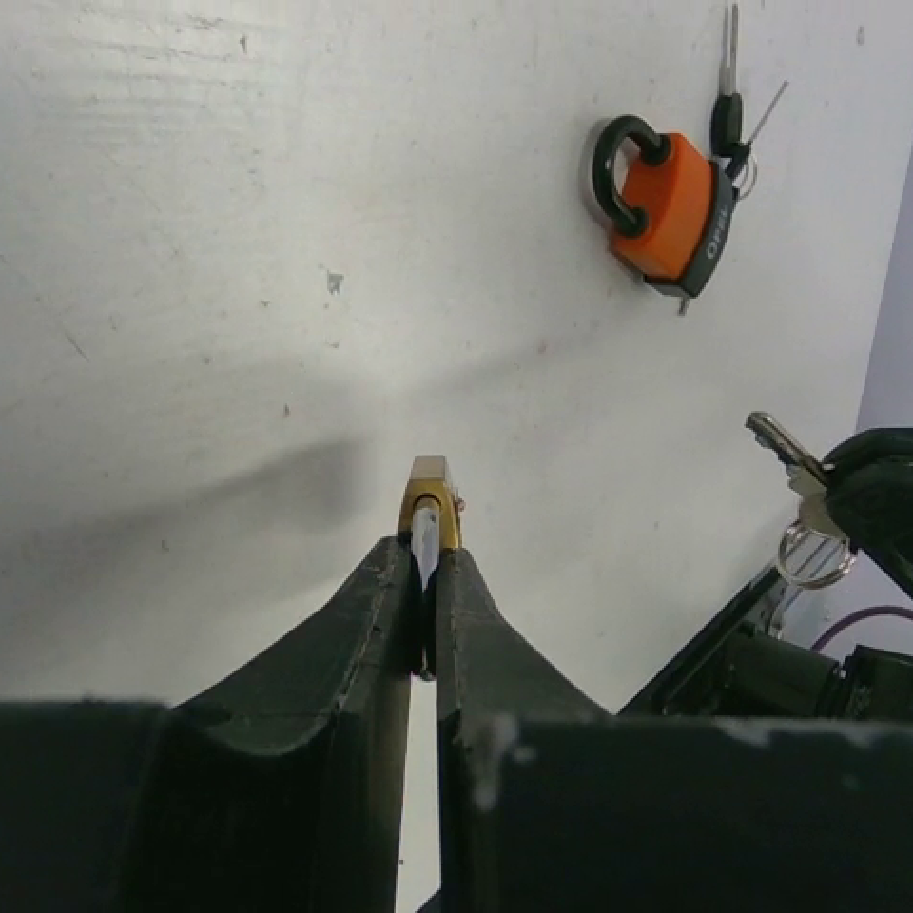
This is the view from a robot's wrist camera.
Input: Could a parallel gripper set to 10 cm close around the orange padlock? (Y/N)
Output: Y
